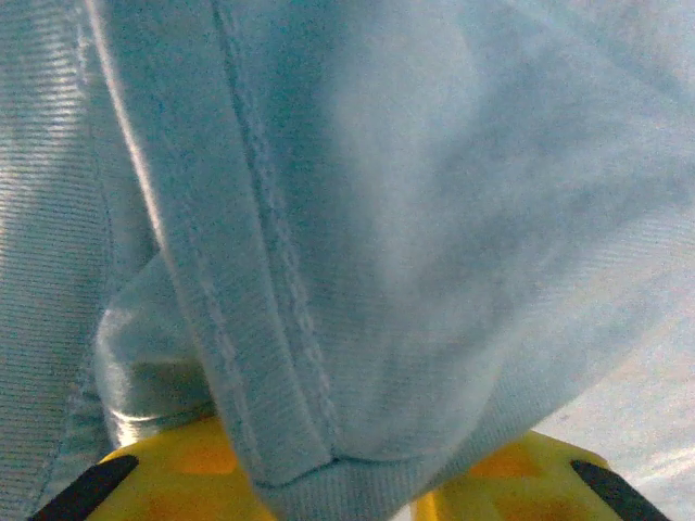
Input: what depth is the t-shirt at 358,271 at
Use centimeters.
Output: 7.1 centimeters.
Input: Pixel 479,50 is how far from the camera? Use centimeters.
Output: 8.2 centimeters.
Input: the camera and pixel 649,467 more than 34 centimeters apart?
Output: No.
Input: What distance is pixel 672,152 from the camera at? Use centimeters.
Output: 9.4 centimeters.
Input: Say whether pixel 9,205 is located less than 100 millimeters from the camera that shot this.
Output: Yes.
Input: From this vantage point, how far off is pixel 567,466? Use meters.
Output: 0.061 meters.
